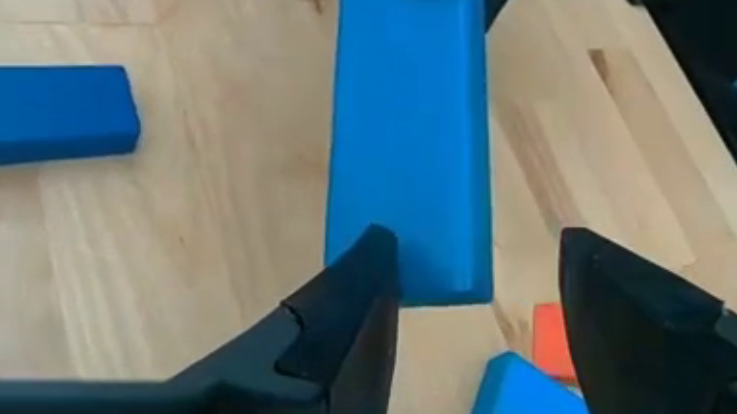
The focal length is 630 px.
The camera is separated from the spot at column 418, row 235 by 11cm.
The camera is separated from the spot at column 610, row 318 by 8cm.
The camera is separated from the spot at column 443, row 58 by 11cm.
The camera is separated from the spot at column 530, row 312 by 25cm.
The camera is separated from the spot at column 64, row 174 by 19cm.
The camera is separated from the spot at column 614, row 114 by 33cm.
